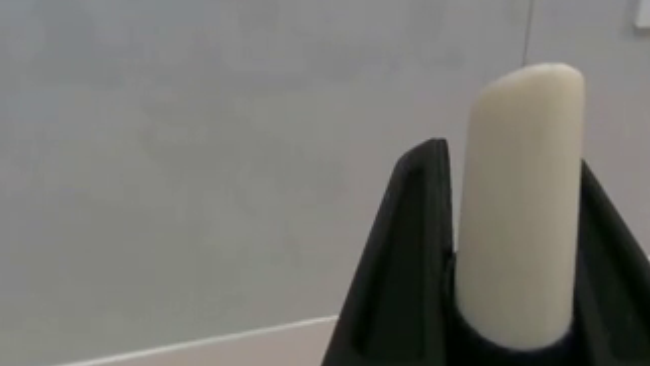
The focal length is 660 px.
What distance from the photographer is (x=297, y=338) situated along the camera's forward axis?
0.56 m

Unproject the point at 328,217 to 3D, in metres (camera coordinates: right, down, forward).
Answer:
(0.004, 0.028, 0.527)

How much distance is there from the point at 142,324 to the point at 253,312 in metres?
0.08

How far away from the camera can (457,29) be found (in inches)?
18.12

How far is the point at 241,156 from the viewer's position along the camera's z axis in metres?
0.49

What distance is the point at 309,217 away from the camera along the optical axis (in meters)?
0.52

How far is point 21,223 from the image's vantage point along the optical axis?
18.85 inches

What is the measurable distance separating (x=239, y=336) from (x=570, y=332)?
20.15 inches

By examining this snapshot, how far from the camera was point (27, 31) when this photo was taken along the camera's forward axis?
42.0cm

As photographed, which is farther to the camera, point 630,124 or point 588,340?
point 630,124

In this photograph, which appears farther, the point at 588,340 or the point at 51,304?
the point at 51,304

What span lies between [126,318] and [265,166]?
16.4cm

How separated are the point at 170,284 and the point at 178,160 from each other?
10.5 centimetres

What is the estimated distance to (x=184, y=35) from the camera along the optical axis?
1.431 ft

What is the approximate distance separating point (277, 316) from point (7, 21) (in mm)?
291

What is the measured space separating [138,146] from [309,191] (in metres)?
0.12

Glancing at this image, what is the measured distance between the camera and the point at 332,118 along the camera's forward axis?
482 mm

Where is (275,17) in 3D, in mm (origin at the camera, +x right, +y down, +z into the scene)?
(-30, -106, 440)

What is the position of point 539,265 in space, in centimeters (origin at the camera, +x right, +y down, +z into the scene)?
(2.5, 1.0, 7.5)

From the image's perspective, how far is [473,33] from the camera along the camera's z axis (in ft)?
1.52

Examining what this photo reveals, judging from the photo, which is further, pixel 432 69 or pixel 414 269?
pixel 432 69
